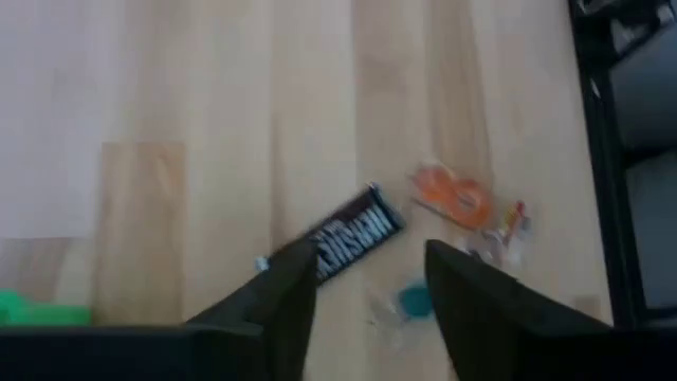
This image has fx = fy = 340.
Q: Viewed in portrait after an anticlockwise quarter-turn, does the orange sweet lie toward the bottom or top?
1: bottom
2: top
A: 2
Q: If the photo were rotated a quarter turn counterclockwise, would the orange sweet end up nearer the top or bottom?
1: top
2: bottom
A: 1
